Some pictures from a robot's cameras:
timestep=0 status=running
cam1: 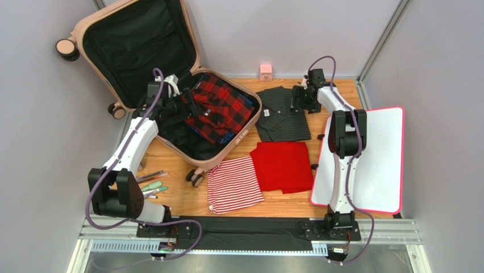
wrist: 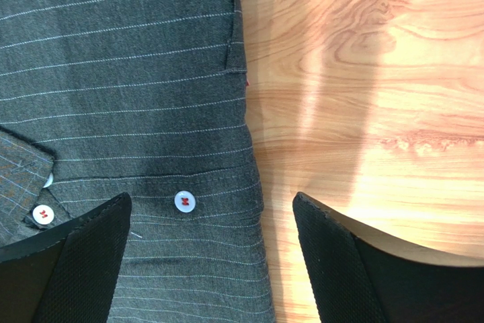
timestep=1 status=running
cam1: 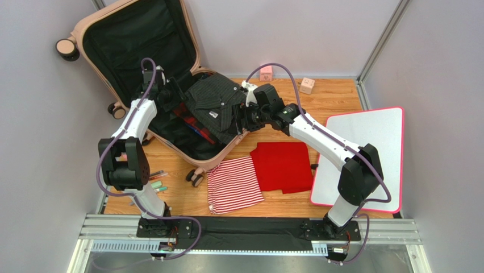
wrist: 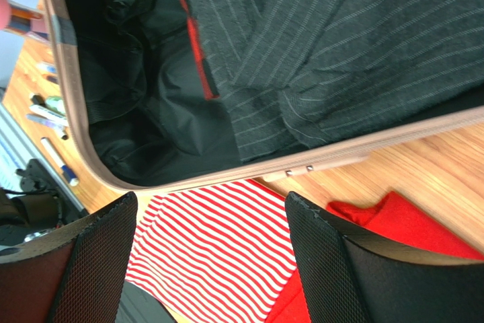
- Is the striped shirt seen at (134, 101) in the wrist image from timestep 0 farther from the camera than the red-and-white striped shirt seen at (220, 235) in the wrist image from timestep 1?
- nope
